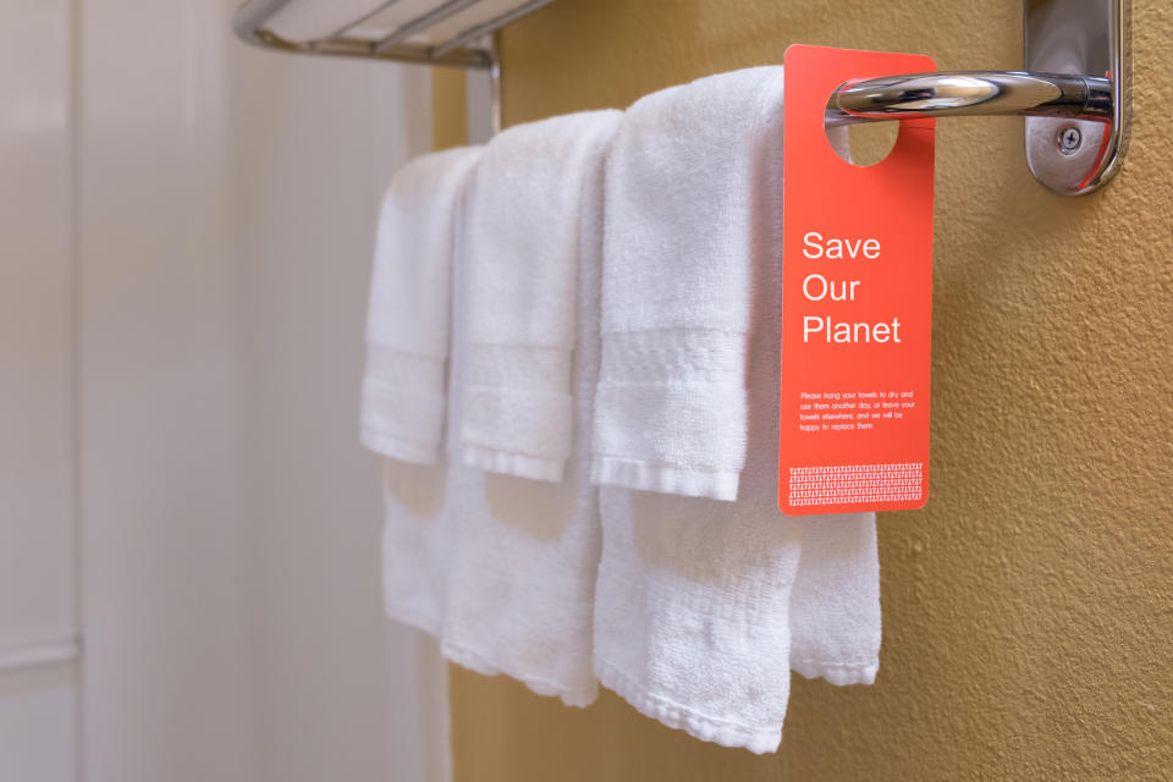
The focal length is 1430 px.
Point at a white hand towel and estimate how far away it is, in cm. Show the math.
Position in the image: (688, 546)
Edges: (698, 737), (712, 77)
Size in pixels = sqrt((712 - 698)**2 + (737 - 77)**2) = 660 px
True size ~ 34.6 cm
Depth = focal length * true size / size in pixels = 1430 * 34.6 / 660 = 75.0 cm
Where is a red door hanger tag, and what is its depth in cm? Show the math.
Position in the image: (852, 302)
Edges: (844, 49), (855, 511)
Size in pixels = sqrt((855 - 844)**2 + (511 - 49)**2) = 462 px
True size ~ 22.8 cm
Depth = focal length * true size / size in pixels = 1430 * 22.8 / 462 = 70.6 cm
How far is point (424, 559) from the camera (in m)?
1.076
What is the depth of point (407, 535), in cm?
108.8
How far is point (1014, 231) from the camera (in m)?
0.780
